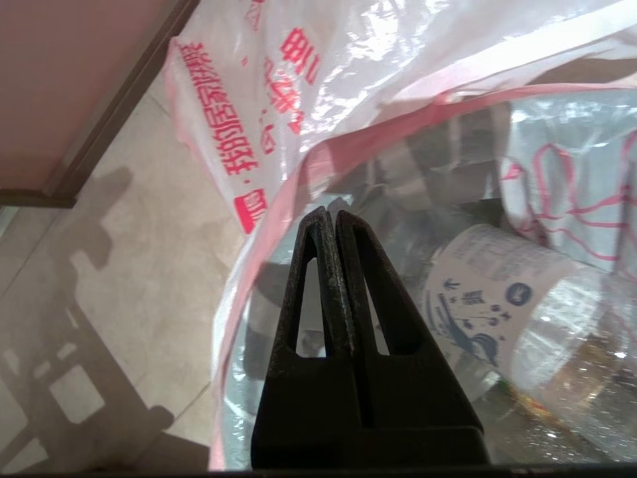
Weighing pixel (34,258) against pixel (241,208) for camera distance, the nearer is pixel (241,208).
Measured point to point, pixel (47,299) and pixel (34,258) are 62 mm apart.
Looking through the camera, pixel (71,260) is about 566 mm away.
